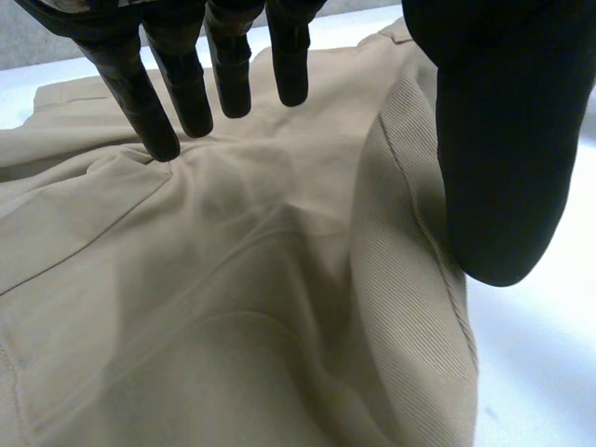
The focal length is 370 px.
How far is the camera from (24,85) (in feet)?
1.82

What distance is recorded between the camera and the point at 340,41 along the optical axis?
1.918 ft

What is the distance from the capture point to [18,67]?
0.62m

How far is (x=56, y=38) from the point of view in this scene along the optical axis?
2.048ft
